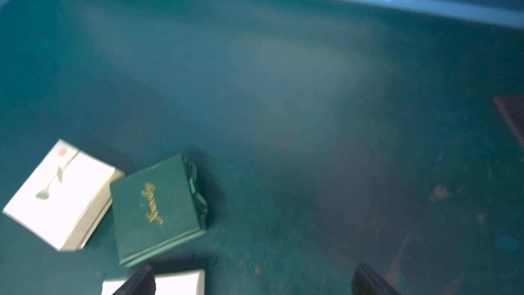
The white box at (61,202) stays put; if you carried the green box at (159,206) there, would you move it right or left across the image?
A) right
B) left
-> B
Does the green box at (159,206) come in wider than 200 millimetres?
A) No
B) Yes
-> A
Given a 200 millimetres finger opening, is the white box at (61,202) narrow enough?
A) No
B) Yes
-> B
